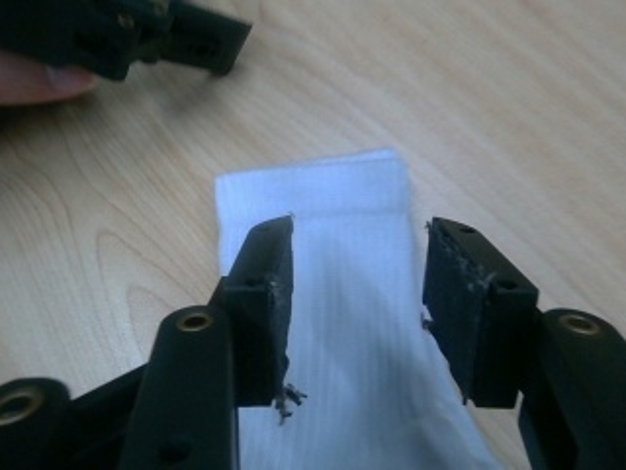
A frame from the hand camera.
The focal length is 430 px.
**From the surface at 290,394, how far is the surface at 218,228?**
6.9 cm.

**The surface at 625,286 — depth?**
15.0 cm.

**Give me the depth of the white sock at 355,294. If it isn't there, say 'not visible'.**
15.2 cm.

